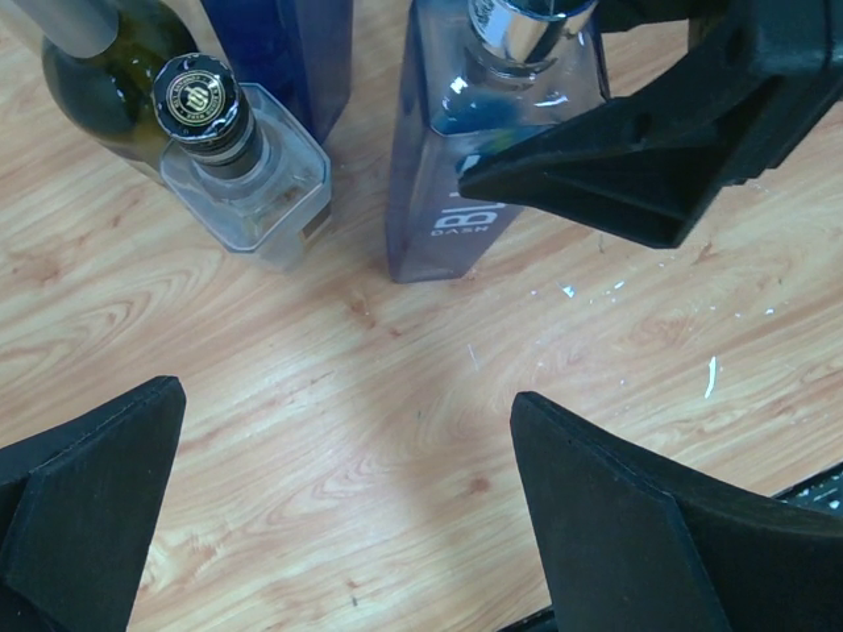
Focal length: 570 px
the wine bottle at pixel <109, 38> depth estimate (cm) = 23.6
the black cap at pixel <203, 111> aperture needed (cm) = 2.7
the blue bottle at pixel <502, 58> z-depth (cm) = 16.7
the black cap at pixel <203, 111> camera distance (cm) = 18.0
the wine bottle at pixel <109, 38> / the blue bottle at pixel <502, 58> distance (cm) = 16.6
